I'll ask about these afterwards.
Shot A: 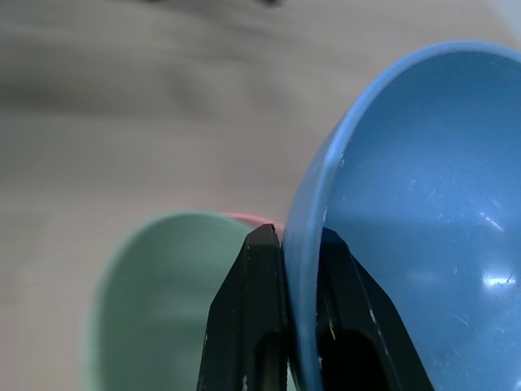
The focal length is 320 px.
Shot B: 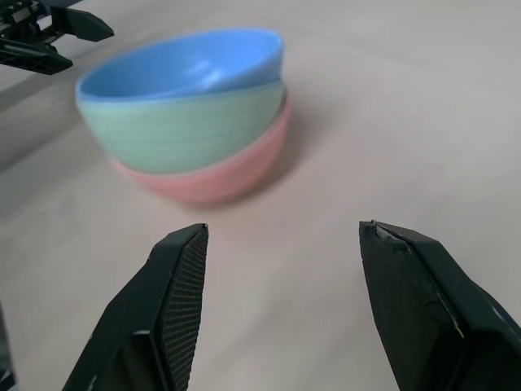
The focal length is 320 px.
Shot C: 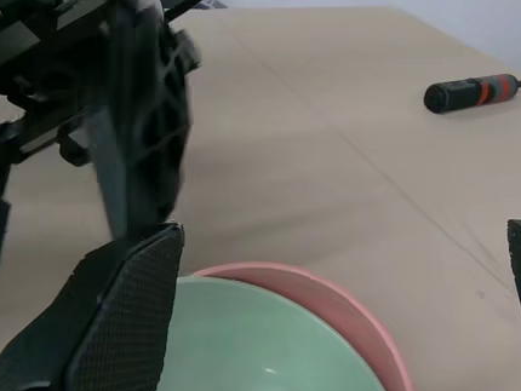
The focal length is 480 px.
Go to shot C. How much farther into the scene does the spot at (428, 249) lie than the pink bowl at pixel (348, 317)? 4.6in
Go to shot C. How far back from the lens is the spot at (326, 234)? 14.0in
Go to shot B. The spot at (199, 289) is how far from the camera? 3.5in
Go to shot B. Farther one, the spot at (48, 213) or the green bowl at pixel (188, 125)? the spot at (48, 213)
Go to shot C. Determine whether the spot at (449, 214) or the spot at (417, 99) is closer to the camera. the spot at (449, 214)
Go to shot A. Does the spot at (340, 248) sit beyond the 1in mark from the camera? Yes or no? yes
